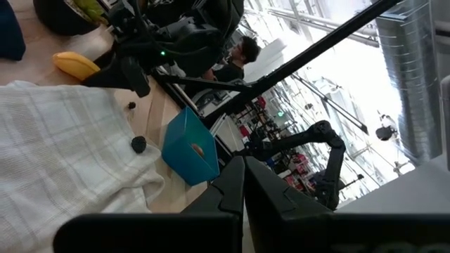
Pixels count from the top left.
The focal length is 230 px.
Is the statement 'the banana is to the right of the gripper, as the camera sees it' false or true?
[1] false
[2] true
1
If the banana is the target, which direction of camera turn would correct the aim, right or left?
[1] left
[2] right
1
